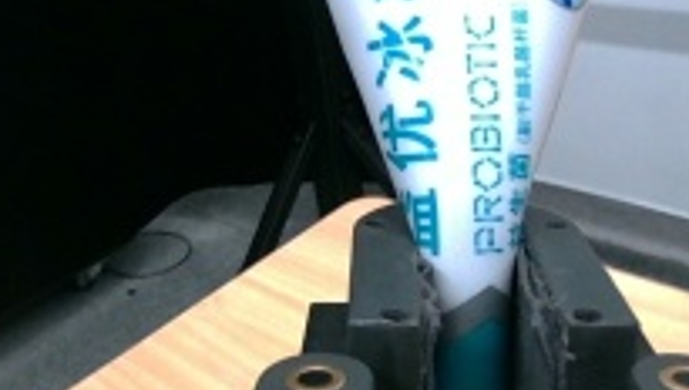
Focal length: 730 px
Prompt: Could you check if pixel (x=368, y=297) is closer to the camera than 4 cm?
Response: no

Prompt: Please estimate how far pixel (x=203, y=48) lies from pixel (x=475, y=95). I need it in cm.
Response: 154.5 cm

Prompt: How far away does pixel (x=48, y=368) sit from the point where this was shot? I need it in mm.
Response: 1417 mm

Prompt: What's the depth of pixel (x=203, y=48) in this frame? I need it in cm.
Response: 157.0 cm

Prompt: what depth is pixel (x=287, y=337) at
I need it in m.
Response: 0.459 m

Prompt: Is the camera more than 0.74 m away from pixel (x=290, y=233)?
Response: yes

